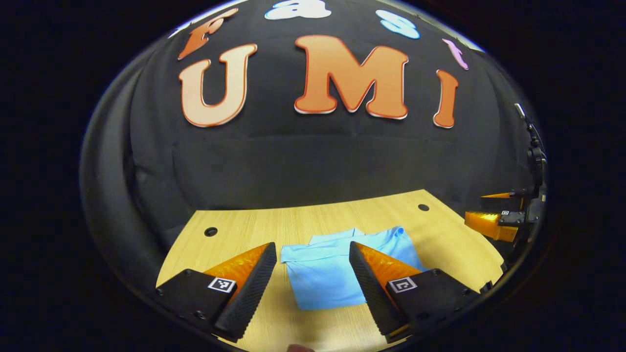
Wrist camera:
(1) Assess if the point at (290, 209) is at a larger distance from the camera than the point at (297, 129). Yes or no?
Solution: yes
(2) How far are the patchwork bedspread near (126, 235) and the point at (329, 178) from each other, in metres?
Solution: can't see any patchwork bedspread
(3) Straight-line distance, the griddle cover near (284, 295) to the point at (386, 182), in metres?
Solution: not in the image
(4) Can you tell how far the point at (316, 239) is from the camera, in metres?
Solution: 0.43 m
(5) Point to the shirt, then give the depth in metres.
Solution: (325, 274), 0.31 m
(6) Locate a smooth wood-grain table and estimate the distance from the camera (metres).
Solution: (440, 234), 0.37 m
